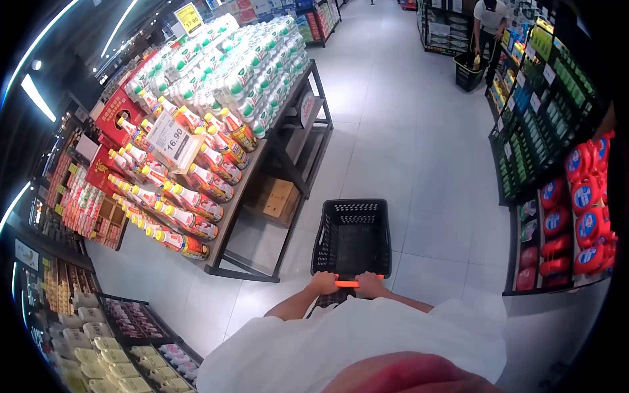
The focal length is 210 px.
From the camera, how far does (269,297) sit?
1502mm

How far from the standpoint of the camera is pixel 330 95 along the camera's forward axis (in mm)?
2405

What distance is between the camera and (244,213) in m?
1.757

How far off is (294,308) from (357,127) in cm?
188.4

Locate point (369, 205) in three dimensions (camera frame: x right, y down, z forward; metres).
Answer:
(0.342, 0.059, 1.248)

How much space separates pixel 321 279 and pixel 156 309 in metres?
2.566

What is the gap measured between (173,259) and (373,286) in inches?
80.59

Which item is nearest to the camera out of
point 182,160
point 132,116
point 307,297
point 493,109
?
point 307,297

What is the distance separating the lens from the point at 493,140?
4.867ft

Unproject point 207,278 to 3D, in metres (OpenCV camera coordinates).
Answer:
(-0.998, 0.794, 1.650)

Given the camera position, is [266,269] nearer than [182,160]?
No

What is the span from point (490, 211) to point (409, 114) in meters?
1.273

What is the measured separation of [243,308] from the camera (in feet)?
4.956

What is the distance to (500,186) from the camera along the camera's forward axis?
1.300 meters

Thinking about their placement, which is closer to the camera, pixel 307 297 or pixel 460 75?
pixel 307 297

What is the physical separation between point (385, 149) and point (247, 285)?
174.4cm

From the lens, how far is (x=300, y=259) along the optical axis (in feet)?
5.211

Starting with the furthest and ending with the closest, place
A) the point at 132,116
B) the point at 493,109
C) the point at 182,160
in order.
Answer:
the point at 493,109, the point at 132,116, the point at 182,160

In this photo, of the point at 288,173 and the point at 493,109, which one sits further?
the point at 493,109

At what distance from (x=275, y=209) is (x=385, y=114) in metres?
1.508

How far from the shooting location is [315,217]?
5.779 feet

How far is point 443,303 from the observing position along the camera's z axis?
1.208 metres

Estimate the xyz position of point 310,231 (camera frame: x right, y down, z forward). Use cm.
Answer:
(-3.3, 29.1, 168.3)
